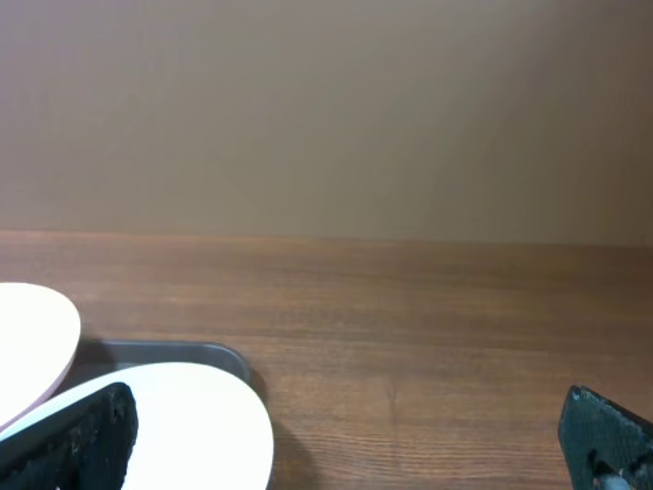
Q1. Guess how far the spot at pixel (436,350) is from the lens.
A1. 40.7cm

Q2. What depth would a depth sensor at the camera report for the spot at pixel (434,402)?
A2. 34.7cm

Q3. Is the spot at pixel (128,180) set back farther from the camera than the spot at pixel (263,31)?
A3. Yes

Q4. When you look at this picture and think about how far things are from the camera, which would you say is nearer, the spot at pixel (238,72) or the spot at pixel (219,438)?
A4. The spot at pixel (219,438)

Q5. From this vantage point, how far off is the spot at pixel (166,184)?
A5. 60.7cm

